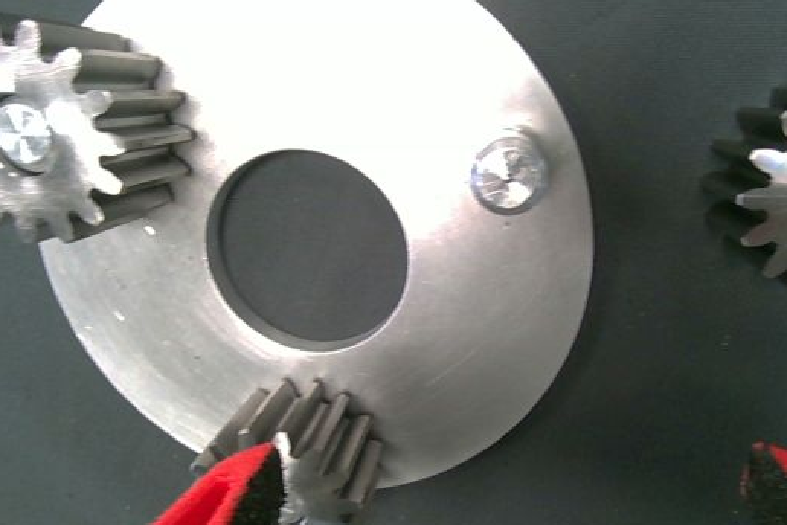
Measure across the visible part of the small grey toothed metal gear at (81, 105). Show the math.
True size ≈ 3.9 cm
Opposite edges: (81, 28), (81, 235)
Size in the image = 235 − 28 = 207 px
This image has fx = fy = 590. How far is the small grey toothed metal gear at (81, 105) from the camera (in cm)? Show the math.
Distance = focal length × true size ÷ size in the image = 590 × 3.9 ÷ 207 = 11.1 cm
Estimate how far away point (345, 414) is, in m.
0.154
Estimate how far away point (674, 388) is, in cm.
15.3
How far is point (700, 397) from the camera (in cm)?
15.4
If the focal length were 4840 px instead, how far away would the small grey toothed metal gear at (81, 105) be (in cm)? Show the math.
Distance = focal length × true size ÷ size in the image = 4840 × 3.9 ÷ 207 = 91.2 cm
